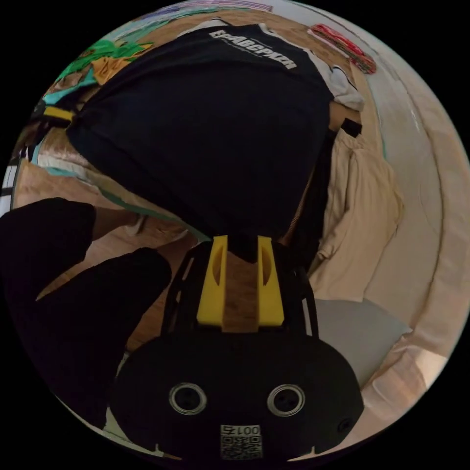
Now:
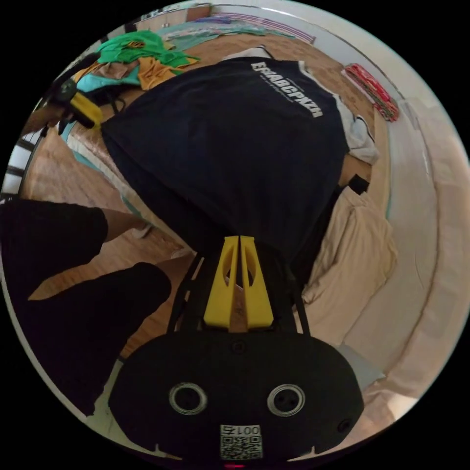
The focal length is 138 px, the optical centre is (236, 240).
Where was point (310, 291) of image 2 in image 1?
[327, 243]
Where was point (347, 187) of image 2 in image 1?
[341, 130]
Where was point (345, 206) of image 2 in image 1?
[344, 150]
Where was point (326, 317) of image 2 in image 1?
[346, 271]
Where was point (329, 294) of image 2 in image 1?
[346, 245]
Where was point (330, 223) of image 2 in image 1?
[332, 169]
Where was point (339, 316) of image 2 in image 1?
[358, 269]
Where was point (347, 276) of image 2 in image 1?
[360, 223]
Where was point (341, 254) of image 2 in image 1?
[351, 199]
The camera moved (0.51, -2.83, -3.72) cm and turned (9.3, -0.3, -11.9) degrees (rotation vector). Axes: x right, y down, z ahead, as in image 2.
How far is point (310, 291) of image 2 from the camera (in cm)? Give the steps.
Match in image 1: (327, 243)
Lens distortion: too large to triangulate
Depth by eye ≈ 24.2 cm
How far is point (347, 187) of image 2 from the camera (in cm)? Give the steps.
Match in image 1: (341, 130)
Lens distortion: too large to triangulate
Depth by eye ≈ 27.6 cm
